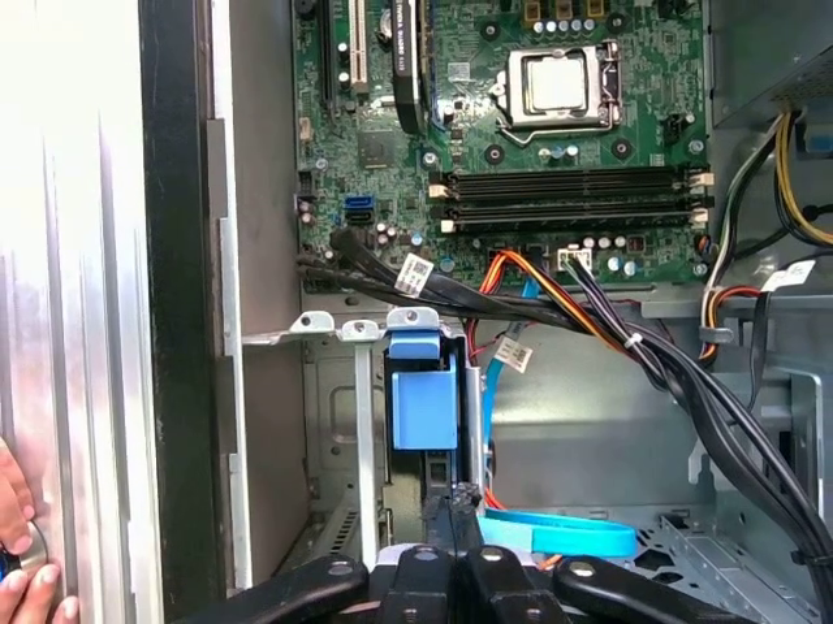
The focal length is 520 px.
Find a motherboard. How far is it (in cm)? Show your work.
Location: (473, 129)
Edge pixels: (297, 143), (706, 143)
Span in the image = 706 - 297 = 409 px
Physical span: about 24.4 cm
Distance from the camera = focal length * physical span / span in the image = 520 * 24.4 / 409 = 31.0 cm
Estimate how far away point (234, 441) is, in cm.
16.6
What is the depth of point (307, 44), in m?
0.314
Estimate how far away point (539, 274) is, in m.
0.265
